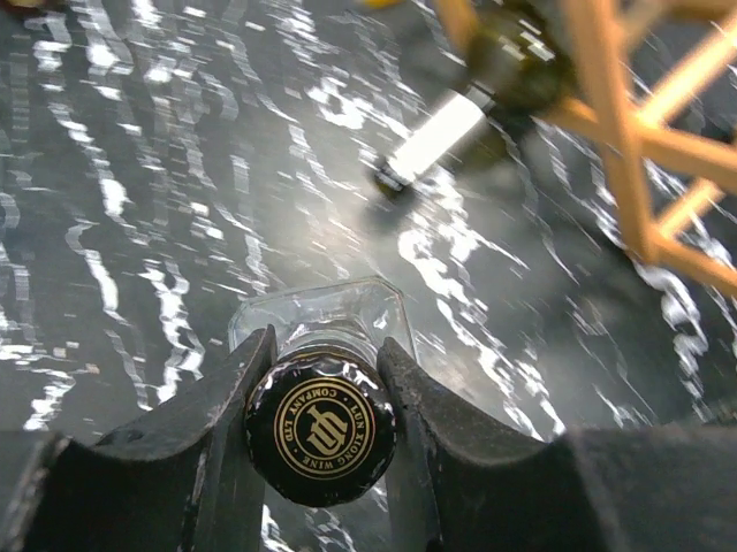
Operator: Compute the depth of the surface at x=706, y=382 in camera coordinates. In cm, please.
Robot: It's roughly 38.2 centimetres from the lens.
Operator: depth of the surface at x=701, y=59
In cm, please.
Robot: That's 29.3 centimetres.
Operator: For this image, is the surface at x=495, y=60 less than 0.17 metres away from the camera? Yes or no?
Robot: No.
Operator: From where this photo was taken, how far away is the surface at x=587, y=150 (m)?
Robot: Depth: 0.383 metres.
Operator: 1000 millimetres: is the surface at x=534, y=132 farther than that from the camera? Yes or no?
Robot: No.
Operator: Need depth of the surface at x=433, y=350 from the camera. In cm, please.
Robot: I'd estimate 37.5 centimetres.
